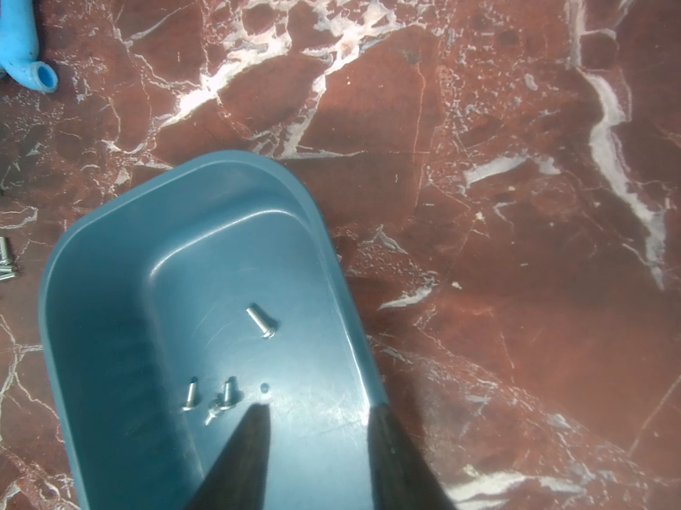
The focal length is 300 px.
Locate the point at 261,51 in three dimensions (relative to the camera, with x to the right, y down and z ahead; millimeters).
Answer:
(-56, -133, 204)

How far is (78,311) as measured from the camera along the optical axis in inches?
6.56

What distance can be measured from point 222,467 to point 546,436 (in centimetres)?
18.8

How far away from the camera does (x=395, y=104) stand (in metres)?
0.192

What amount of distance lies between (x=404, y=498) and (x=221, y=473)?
0.039 metres

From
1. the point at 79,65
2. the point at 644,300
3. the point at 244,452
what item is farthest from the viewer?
the point at 79,65

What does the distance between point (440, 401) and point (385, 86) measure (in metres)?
0.184

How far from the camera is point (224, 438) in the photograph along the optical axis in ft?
0.671

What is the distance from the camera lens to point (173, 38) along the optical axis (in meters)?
0.214

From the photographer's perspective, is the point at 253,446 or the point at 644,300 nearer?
the point at 253,446

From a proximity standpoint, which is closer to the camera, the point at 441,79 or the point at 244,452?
the point at 244,452

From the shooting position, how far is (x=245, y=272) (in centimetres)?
20.2

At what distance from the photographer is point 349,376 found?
0.193 metres

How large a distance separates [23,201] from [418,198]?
32.0 centimetres

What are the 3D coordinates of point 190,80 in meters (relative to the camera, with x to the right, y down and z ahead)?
(-0.111, -0.121, 0.212)

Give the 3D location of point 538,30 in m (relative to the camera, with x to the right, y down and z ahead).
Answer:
(0.113, -0.121, 0.180)

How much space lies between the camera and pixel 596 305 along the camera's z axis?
17.8 cm

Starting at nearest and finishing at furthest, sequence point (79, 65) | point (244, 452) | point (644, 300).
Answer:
point (244, 452)
point (644, 300)
point (79, 65)

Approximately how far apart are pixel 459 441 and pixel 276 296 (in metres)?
0.137

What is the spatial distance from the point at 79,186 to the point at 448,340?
11.57 inches

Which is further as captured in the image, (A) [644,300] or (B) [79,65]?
(B) [79,65]

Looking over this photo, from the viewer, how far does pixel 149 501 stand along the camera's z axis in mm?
176

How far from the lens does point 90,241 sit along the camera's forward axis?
0.159 m
